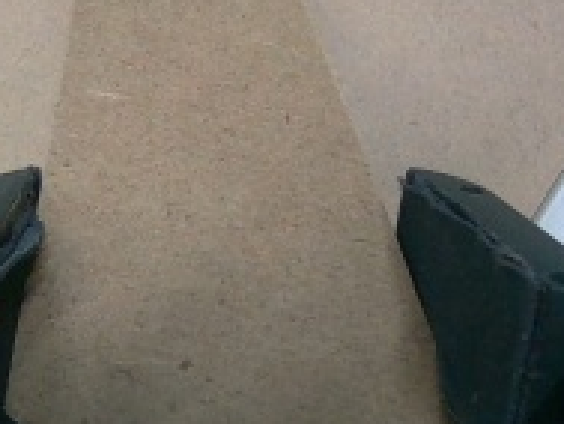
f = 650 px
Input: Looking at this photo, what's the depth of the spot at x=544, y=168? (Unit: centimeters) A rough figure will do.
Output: Roughly 16 cm from the viewpoint.
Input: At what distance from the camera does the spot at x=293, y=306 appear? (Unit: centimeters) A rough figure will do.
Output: Roughly 8 cm.
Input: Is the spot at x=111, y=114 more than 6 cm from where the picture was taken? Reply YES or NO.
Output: YES
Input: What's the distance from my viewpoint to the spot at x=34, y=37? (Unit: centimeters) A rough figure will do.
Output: Estimated at 14 cm.
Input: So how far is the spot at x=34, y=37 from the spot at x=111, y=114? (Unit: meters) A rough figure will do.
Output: Straight line: 0.06 m.
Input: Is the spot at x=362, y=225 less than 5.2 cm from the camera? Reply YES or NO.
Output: NO
